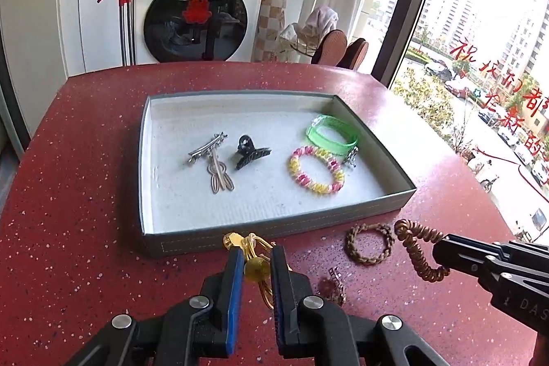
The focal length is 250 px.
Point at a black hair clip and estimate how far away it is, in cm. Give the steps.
Position in the image: (246, 149)
Endpoints: (241, 136), (254, 160)
Span in the image = √((254 − 241)² + (160 − 136)²) = 27 px
Actual span ≈ 3.0 cm
Distance = focal length × actual span / span in the image = 250 × 3.0 / 27 = 27.8 cm
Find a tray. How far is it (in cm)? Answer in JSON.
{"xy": [183, 218], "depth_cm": 22.3}
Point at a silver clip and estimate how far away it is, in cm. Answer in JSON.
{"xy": [219, 138], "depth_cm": 29.4}
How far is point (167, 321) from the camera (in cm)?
6.5
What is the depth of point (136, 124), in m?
0.308
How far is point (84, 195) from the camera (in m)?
0.222
